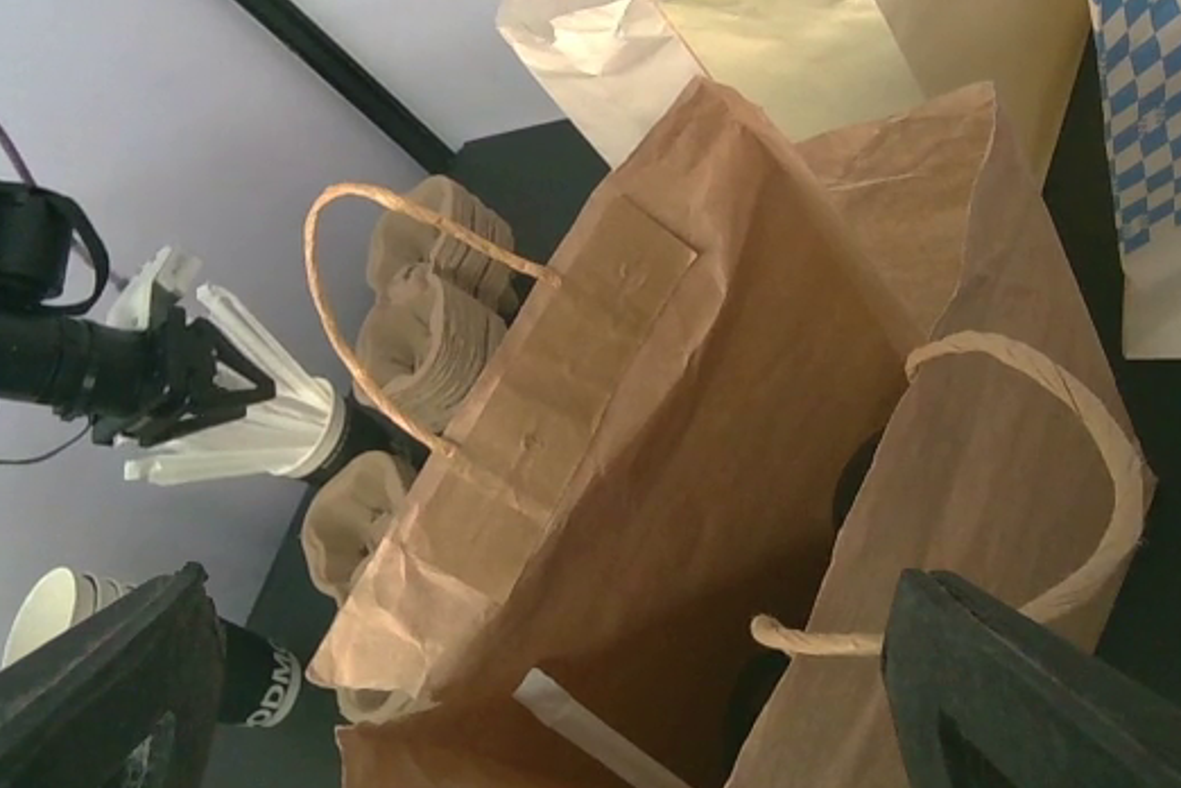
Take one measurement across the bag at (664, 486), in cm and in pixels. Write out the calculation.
Physical size ≈ 26.4 cm
Edge pixels: (389, 687), (1044, 210)
Apparent size = sqrt((1044 - 389)^2 + (687 - 210)^2) = 810 px
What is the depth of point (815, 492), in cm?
44.0
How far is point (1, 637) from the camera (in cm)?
74.7
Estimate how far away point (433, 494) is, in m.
0.318
